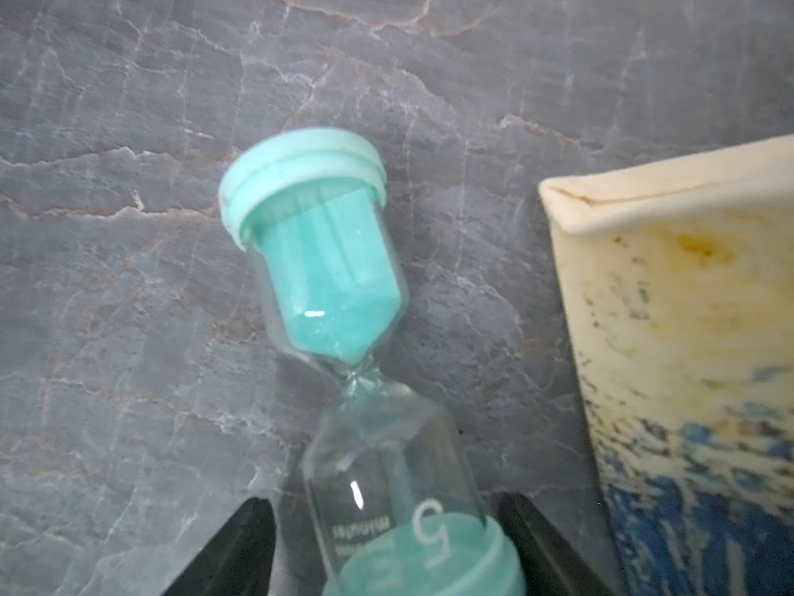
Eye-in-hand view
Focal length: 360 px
Prompt: The teal hourglass seen at 326,276: how far in front of the fingers, along the direction the hand points?
Response: roughly 0.018 m

Prompt: State whether the teal hourglass seen at 326,276 appears left or right of the gripper.
Response: left

Prompt: How much up or down, in end-effector terms, separates the jaws' aim from the teal hourglass seen at 326,276?
Response: up: 0.055 m

